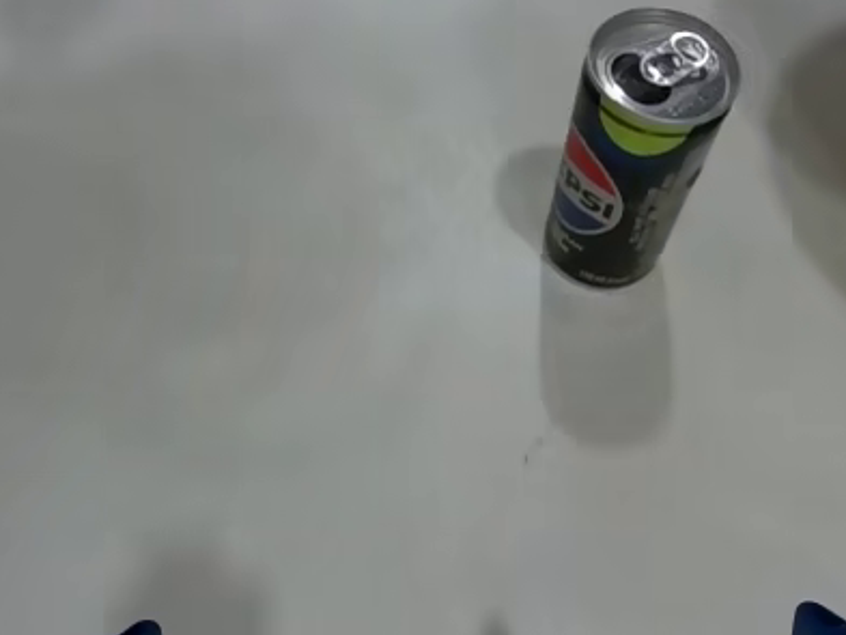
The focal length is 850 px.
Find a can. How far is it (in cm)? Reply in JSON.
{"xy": [644, 113], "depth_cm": 26.8}
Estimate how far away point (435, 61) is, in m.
0.40
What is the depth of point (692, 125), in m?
0.27
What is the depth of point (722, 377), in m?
0.35
